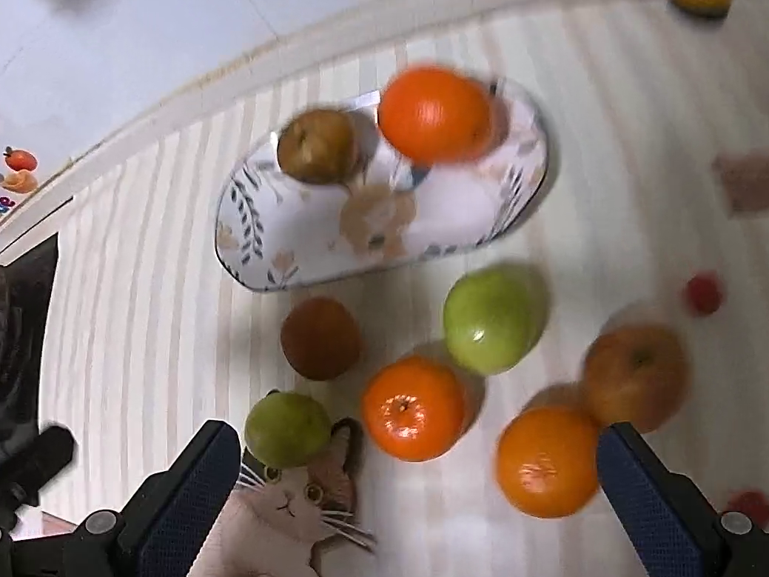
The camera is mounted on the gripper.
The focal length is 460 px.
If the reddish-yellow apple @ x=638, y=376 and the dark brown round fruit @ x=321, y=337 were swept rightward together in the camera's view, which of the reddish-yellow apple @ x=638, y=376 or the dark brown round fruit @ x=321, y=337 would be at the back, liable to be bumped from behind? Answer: the dark brown round fruit
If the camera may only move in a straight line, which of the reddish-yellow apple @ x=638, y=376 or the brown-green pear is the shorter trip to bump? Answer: the reddish-yellow apple
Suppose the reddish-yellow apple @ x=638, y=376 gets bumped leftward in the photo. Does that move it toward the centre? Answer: yes
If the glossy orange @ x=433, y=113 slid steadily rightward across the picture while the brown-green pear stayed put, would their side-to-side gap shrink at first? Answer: no
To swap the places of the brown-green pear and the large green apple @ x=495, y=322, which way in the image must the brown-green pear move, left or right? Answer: right
